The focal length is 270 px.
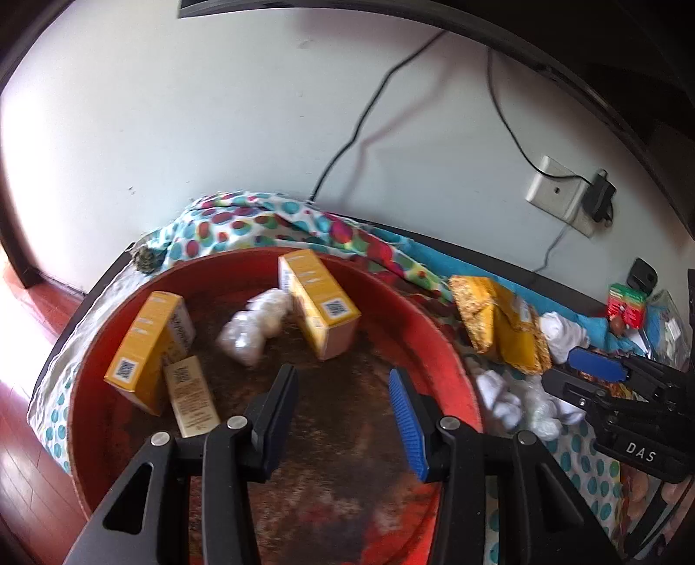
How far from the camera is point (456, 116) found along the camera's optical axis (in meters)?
0.266

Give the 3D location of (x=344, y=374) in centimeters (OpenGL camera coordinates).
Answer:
(0.2, -6.3, -22.1)

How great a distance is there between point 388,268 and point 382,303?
0.224 feet

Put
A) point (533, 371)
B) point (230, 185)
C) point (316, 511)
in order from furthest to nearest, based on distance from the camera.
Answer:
point (230, 185)
point (533, 371)
point (316, 511)

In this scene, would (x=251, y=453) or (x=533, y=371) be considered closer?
(x=251, y=453)

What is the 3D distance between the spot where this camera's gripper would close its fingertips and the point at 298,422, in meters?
0.086

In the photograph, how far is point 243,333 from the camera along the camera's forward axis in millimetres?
185

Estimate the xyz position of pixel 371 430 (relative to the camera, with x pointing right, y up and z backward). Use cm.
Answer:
(2.2, -10.1, -19.0)

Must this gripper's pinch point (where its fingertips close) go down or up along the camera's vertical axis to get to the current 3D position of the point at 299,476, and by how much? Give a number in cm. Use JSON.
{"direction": "down", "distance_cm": 9.0}

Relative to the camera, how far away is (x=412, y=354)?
9.55 inches

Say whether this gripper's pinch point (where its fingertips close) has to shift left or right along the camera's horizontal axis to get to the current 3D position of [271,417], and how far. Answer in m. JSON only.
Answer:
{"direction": "left", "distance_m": 0.023}

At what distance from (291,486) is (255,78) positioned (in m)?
0.457

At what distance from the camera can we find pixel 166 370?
0.529 feet

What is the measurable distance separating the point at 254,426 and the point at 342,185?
1.193 ft

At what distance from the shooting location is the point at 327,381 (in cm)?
21.4

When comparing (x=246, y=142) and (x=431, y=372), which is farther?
(x=246, y=142)

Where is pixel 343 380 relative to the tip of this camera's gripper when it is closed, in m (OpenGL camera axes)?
(0.001, -0.032, -0.086)

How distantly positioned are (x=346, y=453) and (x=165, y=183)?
52.2 centimetres

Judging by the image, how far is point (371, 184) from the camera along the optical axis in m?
0.362

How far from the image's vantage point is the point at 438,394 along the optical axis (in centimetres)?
21.6

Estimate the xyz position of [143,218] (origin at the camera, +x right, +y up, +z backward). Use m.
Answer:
(-0.444, 0.183, -0.449)

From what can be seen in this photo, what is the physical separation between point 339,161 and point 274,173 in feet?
0.336

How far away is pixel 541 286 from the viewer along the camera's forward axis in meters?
0.382

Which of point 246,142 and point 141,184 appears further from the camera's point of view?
point 141,184

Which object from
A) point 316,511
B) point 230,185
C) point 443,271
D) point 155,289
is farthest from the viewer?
point 230,185

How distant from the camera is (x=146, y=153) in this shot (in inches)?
13.41

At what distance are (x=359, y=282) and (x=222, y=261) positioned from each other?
137mm
